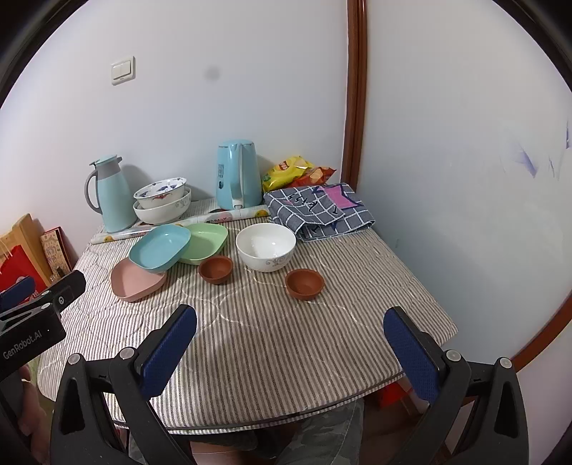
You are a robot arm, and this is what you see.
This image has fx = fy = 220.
Q1. What does the white bowl at <265, 246> measure across in cm? Digits only.
A1. 11.7

Q2. Along the viewing direction, how far away is the white bowl at <265, 246> in cm? Digits only.
A2. 48.7

Q3. Quick one: the blue kettle at <239, 186> or the blue plate at <157, 250>, which is farther out from the camera?
A3. blue kettle

Q4. Judging from the image, how far is the blue plate at <157, 250> from the pink plate at <132, 283> in cm? Digits only.
A4. 10.0

